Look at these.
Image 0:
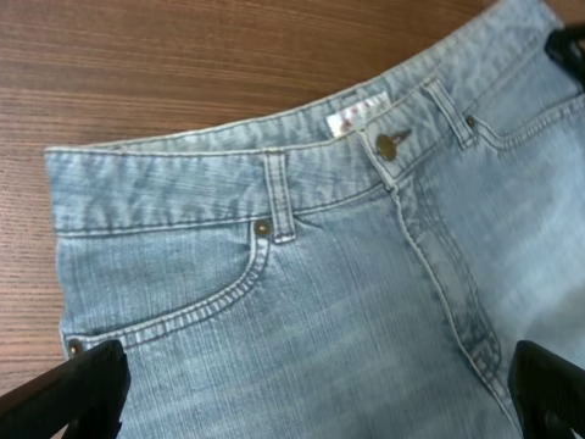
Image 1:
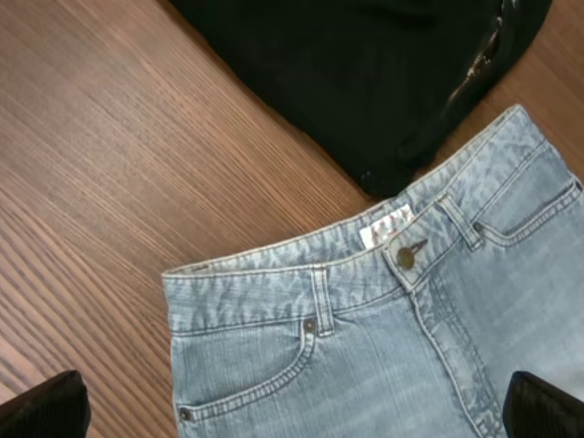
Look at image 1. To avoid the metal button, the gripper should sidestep left.
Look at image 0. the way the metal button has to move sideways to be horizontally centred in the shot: left.
